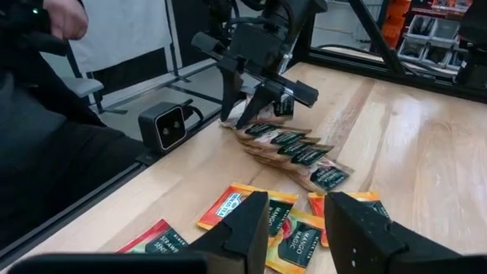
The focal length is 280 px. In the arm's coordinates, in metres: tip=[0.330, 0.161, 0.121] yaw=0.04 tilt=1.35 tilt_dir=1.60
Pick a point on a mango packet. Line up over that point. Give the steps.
Mango packet: at (290, 251)
Where the gripper would land: below the picture
Error right in the picture ≈ 0.011 m
Error up in the picture ≈ 0.066 m
Picture right, in the arm's axes = (cos(yaw), sin(yaw)) = (cos(0.04), sin(0.04)) = (0.999, 0.040)
Picture up, in the arm's axes = (-sin(yaw), cos(yaw)) = (-0.040, 0.999)
Move = error right × picture right + error up × picture up = 0.011 × (0.999, 0.040) + 0.066 × (-0.040, 0.999) = (0.008, 0.066) m
Goal = tip + move = (0.330, 0.161) + (0.008, 0.066) = (0.338, 0.227) m
Distance to move = √(0.008² + 0.066²) = 0.066 m
Lined up before moving (within 0.02 m)? 0.066 ≥ 0.02, so no
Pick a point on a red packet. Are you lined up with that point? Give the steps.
Red packet: at (161, 240)
Where the gripper would land: below the picture
Error right in the picture ≈ -0.098 m
Error up in the picture ≈ 0.070 m
Picture right, in the arm's axes = (cos(yaw), sin(yaw)) = (cos(0.04), sin(0.04)) = (0.999, 0.040)
Picture up, in the arm's axes = (-sin(yaw), cos(yaw)) = (-0.040, 0.999)
Move = error right × picture right + error up × picture up = -0.098 × (0.999, 0.040) + 0.070 × (-0.040, 0.999) = (-0.101, 0.066) m
Goal = tip + move = (0.330, 0.161) + (-0.101, 0.066) = (0.229, 0.227) m
Distance to move = √((-0.101)² + 0.066²) = 0.121 m
Lined up (within 0.02 m)? 0.121 ≥ 0.02, so no
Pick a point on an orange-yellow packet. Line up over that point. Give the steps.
Orange-yellow packet: at (368, 197)
Where the gripper would land: below the picture
Error right in the picture ≈ 0.098 m
Error up in the picture ≈ 0.136 m
Picture right, in the arm's axes = (cos(yaw), sin(yaw)) = (cos(0.04), sin(0.04)) = (0.999, 0.040)
Picture up, in the arm's axes = (-sin(yaw), cos(yaw)) = (-0.040, 0.999)
Move = error right × picture right + error up × picture up = 0.098 × (0.999, 0.040) + 0.136 × (-0.040, 0.999) = (0.092, 0.140) m
Goal = tip + move = (0.330, 0.161) + (0.092, 0.140) = (0.422, 0.301) m
Distance to move = √(0.092² + 0.140²) = 0.168 m
Lined up before moving (within 0.02 m)? 0.168 ≥ 0.02, so no
